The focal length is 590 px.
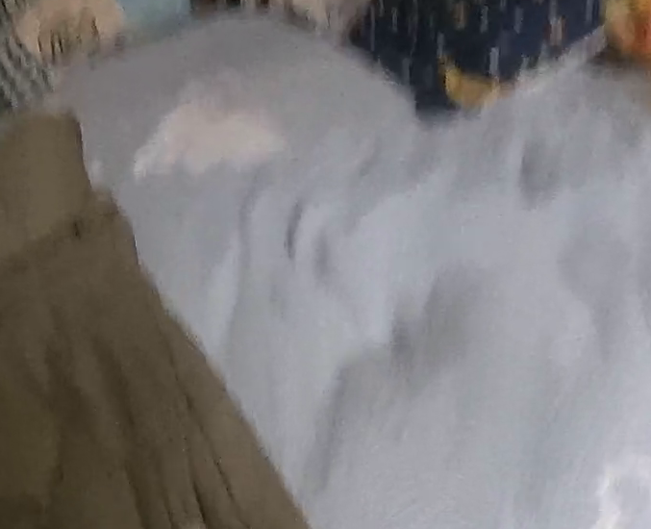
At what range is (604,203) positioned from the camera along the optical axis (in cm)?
33.4

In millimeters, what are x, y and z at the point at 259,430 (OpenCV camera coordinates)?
(-28, 69, 237)

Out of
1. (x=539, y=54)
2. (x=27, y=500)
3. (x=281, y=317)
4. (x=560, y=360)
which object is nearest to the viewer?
(x=27, y=500)

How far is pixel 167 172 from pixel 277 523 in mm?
320

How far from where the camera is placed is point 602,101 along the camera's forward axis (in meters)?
0.440

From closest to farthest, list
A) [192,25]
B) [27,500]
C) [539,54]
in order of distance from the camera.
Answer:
[27,500]
[539,54]
[192,25]

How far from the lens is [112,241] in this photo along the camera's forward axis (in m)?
0.328

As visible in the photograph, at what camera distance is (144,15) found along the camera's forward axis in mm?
736

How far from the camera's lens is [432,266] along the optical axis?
0.308 m

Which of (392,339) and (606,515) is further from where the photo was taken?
(392,339)

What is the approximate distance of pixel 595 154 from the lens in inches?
14.96

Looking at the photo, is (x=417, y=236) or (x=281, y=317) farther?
(x=417, y=236)

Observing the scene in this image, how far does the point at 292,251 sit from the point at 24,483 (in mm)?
188

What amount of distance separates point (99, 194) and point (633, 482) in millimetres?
356

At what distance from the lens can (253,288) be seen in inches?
12.20

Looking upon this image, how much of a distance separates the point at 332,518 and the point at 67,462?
0.105 meters

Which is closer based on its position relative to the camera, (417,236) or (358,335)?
(358,335)

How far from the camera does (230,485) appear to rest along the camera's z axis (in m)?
0.193

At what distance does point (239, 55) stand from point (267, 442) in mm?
534

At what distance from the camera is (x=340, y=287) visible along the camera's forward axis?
30.1 centimetres

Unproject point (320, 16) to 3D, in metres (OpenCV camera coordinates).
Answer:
(0.002, -0.316, 0.700)

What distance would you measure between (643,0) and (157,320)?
0.480m

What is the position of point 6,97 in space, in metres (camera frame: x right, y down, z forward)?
(-0.400, -0.244, 0.676)
